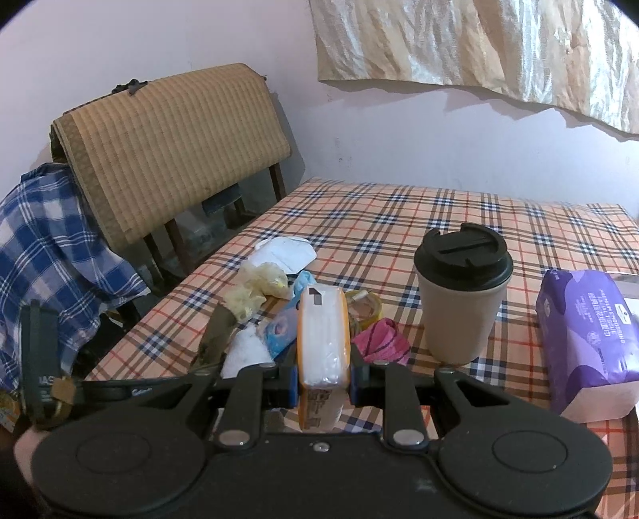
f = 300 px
The estimated depth of the surface at (463,258) from the camera is 8.2 inches.
Between the surface at (90,141) and the surface at (485,354), the distance is 37.0 inches.
Of the two, the surface at (296,256) and the surface at (314,112), the one nearest the camera is the surface at (296,256).
The depth of the surface at (485,354) is 10.6 inches.
The direct distance between the surface at (296,256) and the surface at (463,258) works out to 10.7 inches.
The camera is separated from the surface at (217,51) by 40.7 inches.
The Euclidean distance from the surface at (240,139) to the surface at (217,51) measures 25.9 inches.
